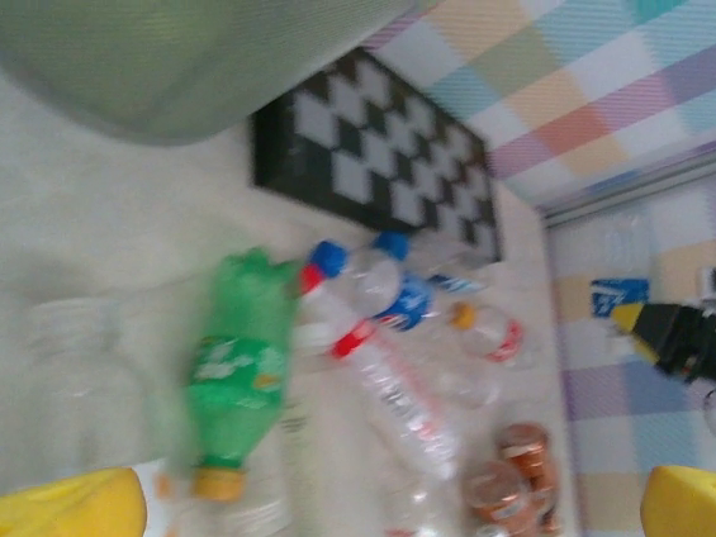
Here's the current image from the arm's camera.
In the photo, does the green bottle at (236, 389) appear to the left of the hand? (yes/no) yes
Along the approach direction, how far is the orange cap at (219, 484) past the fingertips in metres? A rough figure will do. 0.14 meters
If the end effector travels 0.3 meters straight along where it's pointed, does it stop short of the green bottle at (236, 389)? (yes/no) no
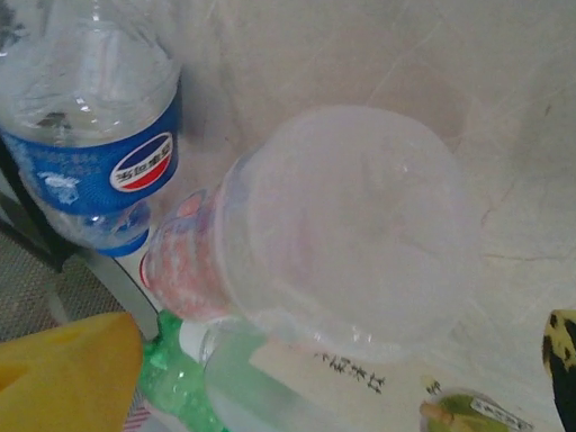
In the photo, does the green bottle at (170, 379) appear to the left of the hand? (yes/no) yes
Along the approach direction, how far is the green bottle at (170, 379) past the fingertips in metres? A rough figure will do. 0.09 meters
